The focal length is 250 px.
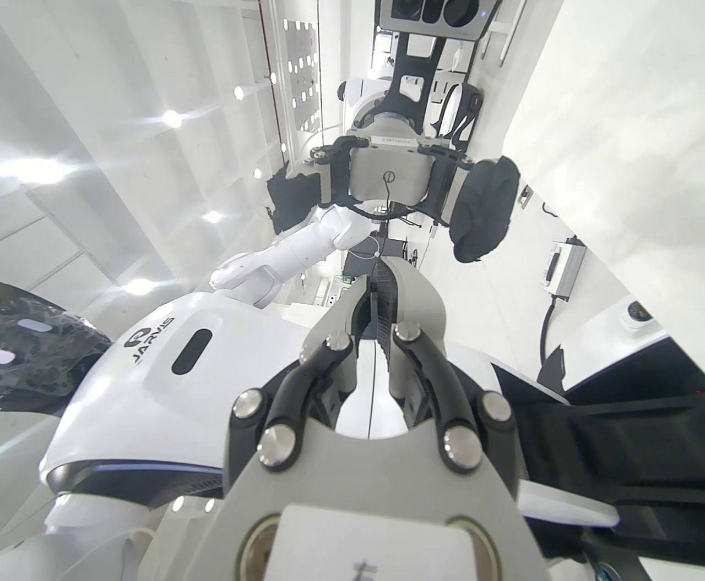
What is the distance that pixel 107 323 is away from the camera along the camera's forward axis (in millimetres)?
3892

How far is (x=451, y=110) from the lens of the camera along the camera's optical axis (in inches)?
98.34

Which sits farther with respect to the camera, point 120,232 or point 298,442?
point 120,232

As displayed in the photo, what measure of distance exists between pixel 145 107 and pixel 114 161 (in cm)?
97.4

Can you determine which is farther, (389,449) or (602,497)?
(602,497)

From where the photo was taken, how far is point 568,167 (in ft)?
1.24

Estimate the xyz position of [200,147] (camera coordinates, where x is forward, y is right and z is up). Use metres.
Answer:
(4.600, -3.251, 2.335)

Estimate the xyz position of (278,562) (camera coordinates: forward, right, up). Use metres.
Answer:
(0.044, -0.017, -0.052)

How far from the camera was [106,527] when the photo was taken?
282 mm

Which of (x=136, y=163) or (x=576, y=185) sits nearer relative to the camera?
(x=576, y=185)

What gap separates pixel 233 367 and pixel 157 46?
19.043 ft

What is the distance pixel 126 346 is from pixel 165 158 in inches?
209.70

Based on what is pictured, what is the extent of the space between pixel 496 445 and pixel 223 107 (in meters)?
6.63

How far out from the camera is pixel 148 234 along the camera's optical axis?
408.8 cm

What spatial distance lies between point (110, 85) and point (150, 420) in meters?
5.25

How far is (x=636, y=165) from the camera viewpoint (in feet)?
0.91

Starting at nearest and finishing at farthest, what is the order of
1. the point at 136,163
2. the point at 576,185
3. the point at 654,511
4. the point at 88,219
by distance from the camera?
the point at 576,185 < the point at 654,511 < the point at 88,219 < the point at 136,163

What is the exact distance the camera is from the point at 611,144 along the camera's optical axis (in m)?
0.31

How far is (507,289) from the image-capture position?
1654 mm

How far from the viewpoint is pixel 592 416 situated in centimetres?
53.7

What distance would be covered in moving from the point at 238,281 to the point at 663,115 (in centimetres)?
68.2

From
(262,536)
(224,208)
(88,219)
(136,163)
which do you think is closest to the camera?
(262,536)

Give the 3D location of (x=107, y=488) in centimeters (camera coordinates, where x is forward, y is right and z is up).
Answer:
(28.4, -31.1, -25.4)
